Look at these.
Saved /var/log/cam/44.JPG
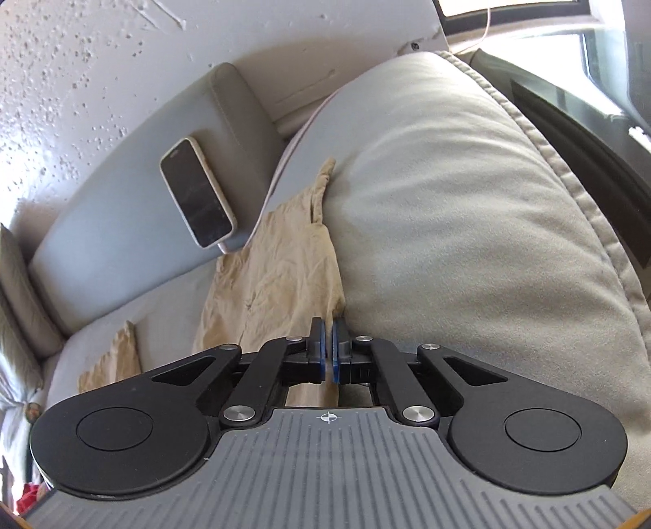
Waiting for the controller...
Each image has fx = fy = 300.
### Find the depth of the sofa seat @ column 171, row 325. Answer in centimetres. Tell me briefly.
Roughly 39.5 cm from the viewpoint.

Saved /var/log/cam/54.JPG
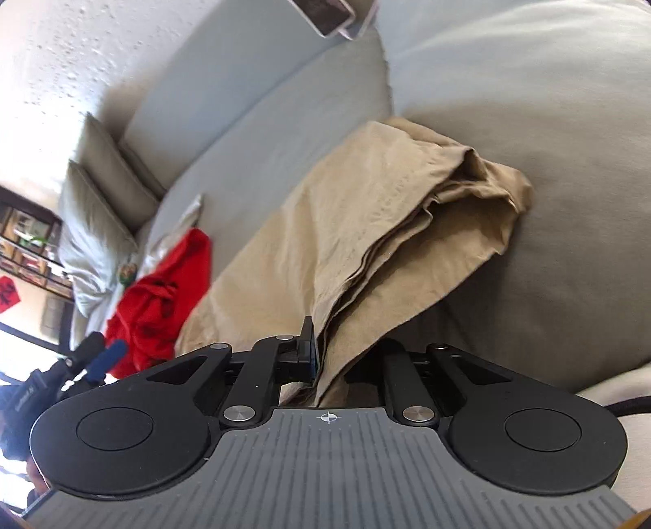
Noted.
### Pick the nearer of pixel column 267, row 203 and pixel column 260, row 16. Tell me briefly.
Should be pixel column 267, row 203.

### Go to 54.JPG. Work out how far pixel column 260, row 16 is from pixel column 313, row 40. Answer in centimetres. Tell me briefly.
Close to 13.2 cm.

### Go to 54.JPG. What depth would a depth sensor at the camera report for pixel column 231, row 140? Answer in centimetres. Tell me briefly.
59.7 cm or so.

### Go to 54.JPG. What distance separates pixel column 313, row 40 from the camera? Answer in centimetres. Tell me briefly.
It's about 47.7 cm away.

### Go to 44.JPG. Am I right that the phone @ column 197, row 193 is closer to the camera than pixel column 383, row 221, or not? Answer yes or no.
No.

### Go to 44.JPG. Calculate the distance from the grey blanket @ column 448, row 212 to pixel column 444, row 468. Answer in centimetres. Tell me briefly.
About 14.3 cm.

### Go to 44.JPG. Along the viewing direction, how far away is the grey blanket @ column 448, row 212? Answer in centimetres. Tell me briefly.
Approximately 16.2 cm.

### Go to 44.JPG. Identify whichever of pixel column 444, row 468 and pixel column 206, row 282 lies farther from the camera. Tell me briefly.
Pixel column 206, row 282 is deeper.

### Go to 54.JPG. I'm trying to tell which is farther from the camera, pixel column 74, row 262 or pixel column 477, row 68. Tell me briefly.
Pixel column 74, row 262 is more distant.

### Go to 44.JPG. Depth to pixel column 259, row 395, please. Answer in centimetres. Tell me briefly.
It's 6.5 cm away.

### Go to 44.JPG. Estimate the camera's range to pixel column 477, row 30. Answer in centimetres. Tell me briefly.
Around 41.2 cm.

